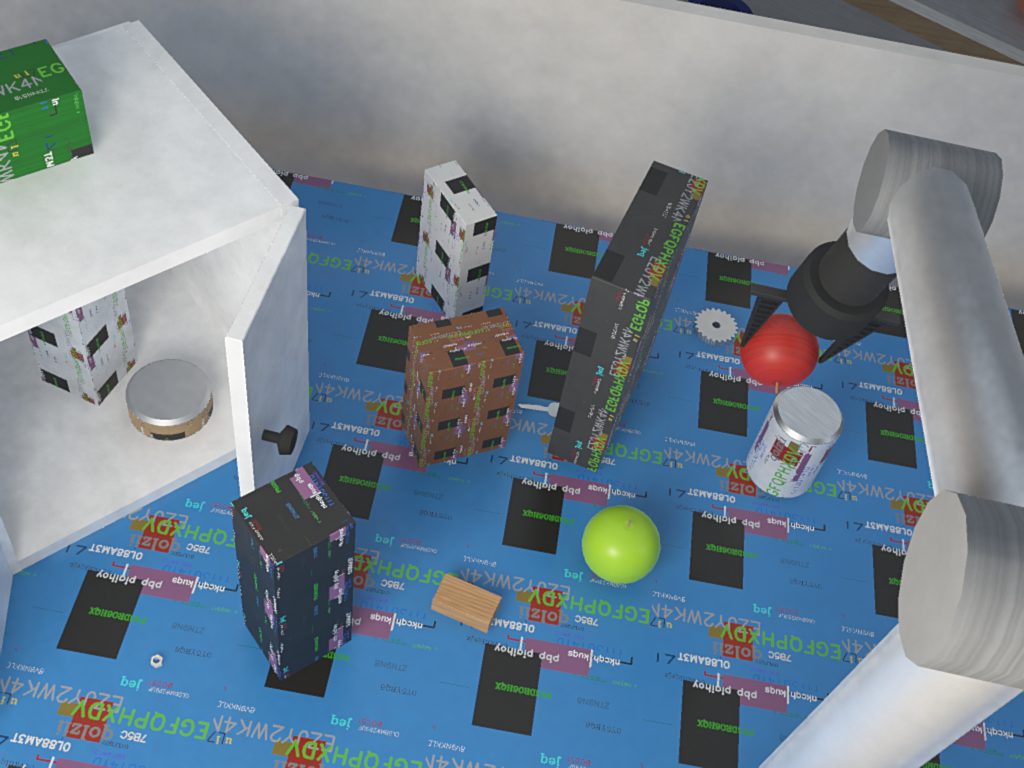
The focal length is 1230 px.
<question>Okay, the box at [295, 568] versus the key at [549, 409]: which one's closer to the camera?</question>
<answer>The box.</answer>
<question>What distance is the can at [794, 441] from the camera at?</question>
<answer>4.1 feet.</answer>
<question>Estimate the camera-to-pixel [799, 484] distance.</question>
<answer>4.3 feet.</answer>
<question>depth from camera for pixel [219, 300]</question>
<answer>4.3 feet.</answer>
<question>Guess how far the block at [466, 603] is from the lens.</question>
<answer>3.9 feet.</answer>
